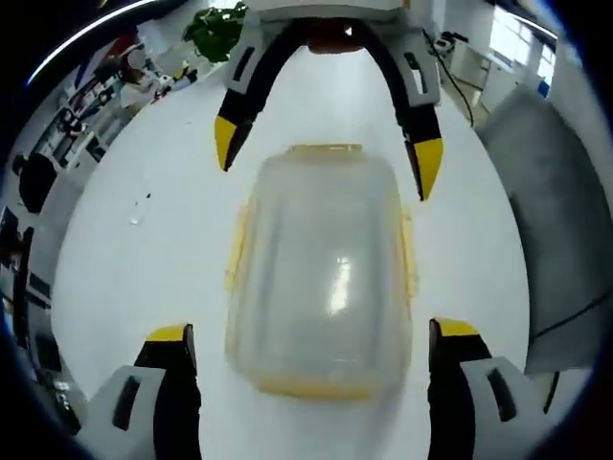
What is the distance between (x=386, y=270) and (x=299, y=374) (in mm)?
118

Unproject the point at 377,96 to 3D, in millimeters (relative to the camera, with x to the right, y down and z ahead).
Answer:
(130, -264, 321)

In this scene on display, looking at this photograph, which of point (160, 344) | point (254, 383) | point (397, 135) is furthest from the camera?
point (397, 135)

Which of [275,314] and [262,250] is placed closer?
[275,314]

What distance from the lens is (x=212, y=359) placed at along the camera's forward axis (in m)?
0.155

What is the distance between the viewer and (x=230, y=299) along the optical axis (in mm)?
183

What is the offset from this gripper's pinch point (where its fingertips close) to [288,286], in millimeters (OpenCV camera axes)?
(-18, -2, 51)

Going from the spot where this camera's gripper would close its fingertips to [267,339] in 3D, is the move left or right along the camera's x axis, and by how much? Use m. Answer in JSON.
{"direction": "left", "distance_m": 0.036}

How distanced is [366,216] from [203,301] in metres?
0.190

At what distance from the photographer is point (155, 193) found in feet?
0.871

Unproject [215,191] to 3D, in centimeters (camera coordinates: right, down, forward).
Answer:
(-12.9, -5.3, 24.6)

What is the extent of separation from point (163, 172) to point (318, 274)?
1.087 ft

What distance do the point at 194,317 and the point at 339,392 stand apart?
0.161m

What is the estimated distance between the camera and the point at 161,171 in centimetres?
28.9

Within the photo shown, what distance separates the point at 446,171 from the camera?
0.228 meters

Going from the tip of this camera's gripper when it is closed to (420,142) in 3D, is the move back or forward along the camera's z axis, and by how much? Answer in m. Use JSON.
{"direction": "back", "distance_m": 0.019}

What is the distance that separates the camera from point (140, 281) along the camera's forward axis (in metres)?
0.198

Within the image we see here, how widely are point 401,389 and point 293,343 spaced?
4.38 inches

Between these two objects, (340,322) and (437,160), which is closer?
(437,160)

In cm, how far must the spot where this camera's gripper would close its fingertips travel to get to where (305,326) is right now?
4.5

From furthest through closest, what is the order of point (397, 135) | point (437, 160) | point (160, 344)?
point (397, 135), point (437, 160), point (160, 344)

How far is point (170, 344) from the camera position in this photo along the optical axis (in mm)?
62

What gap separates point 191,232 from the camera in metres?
0.222

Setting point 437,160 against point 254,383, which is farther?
point 254,383

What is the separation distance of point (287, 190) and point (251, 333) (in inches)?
5.99

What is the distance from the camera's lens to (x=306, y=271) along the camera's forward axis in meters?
0.180

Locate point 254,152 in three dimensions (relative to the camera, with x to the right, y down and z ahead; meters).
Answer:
(-0.083, -0.112, 0.270)
